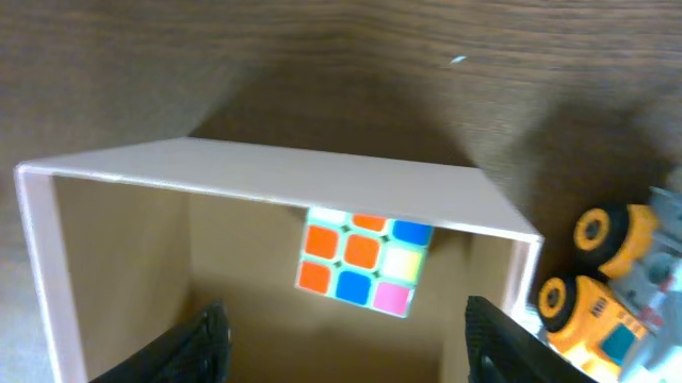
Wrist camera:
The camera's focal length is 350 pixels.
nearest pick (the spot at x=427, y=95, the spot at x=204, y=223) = the spot at x=427, y=95
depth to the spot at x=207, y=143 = 0.216 meters
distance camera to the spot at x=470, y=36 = 0.180 meters
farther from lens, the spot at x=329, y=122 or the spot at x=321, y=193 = the spot at x=329, y=122
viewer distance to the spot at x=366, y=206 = 0.107 meters
